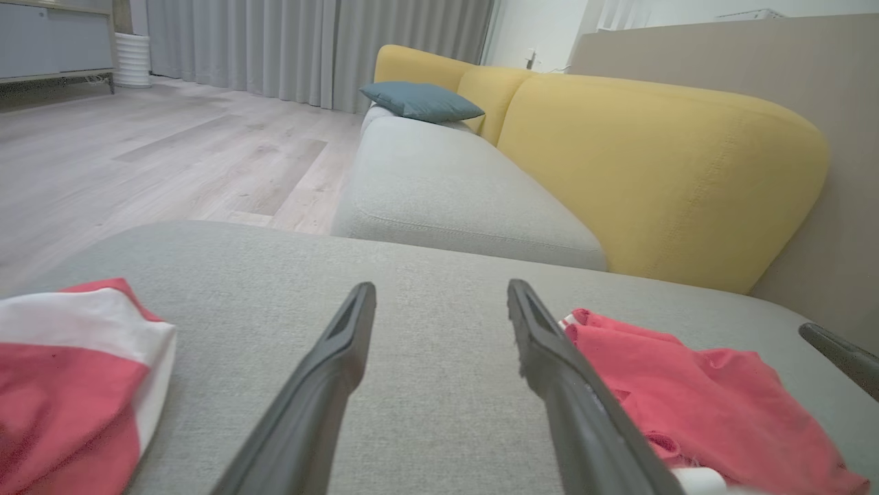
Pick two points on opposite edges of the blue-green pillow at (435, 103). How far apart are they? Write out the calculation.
Physical size ≈ 65.8 cm
Edge pixels: (360, 89), (484, 113)
Size in the image = √((484 − 360)² + (113 − 89)²) = 126 px
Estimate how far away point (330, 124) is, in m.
2.75
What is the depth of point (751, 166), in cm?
55.9
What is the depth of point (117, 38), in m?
2.15
